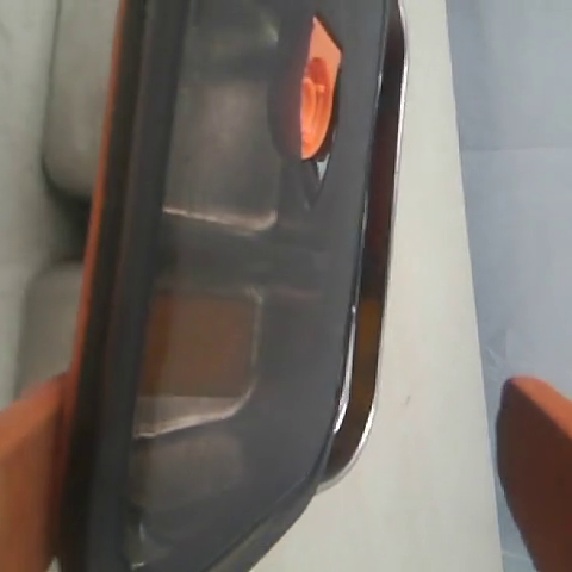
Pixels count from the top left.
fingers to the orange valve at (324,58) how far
12.4 cm.
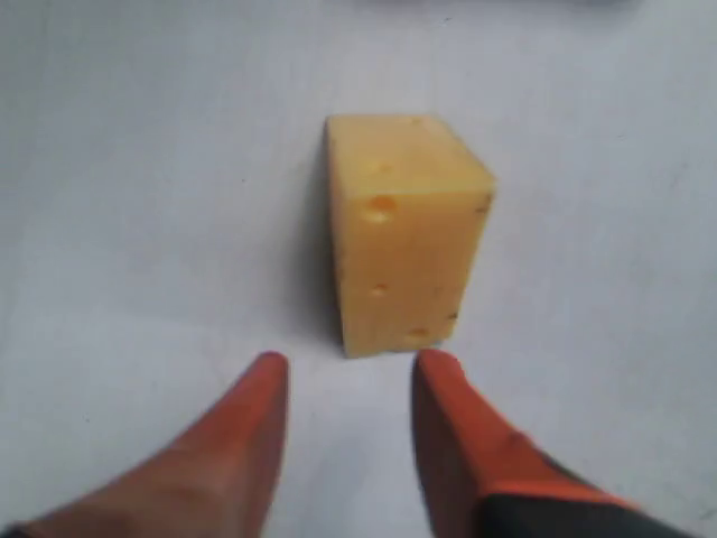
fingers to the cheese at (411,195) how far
4.4 cm.
